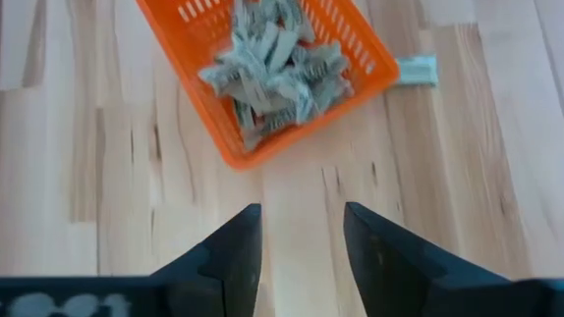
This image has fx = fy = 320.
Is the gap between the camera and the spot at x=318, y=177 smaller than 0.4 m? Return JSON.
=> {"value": true}
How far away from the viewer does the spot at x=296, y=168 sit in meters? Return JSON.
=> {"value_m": 0.236}
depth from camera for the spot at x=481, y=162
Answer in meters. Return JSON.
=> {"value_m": 0.227}
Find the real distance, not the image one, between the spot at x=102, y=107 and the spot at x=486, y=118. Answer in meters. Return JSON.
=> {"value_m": 0.296}
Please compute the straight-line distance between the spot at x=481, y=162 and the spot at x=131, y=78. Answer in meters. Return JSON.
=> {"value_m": 0.276}
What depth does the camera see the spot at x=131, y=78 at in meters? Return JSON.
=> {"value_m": 0.258}
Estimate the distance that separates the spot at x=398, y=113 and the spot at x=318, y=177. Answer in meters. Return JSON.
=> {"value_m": 0.076}
